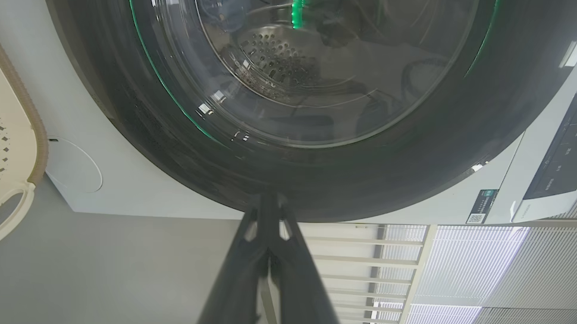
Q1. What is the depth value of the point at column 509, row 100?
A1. 25.8 centimeters.

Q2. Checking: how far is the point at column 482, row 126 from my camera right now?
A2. 27.7 centimeters.

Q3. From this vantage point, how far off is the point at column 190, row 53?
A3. 29.7 centimeters.

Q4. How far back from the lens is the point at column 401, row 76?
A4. 29.6 centimeters.

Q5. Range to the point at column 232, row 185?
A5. 34.8 centimeters.

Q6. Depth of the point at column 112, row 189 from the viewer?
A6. 43.2 centimeters.

